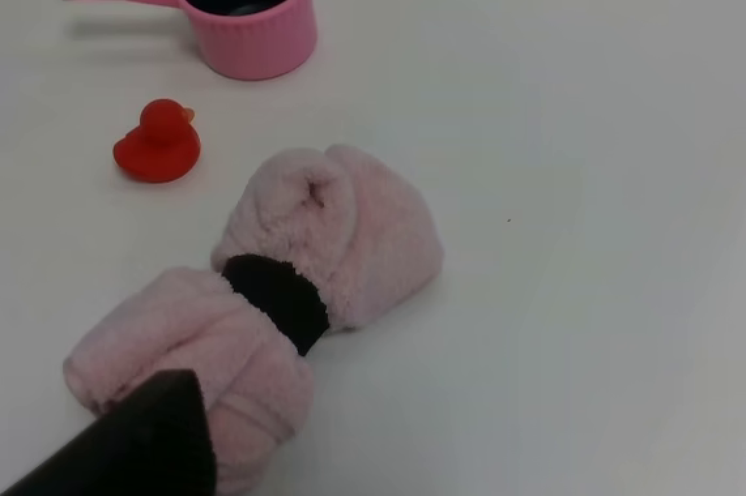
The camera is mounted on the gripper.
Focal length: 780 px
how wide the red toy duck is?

54 millimetres

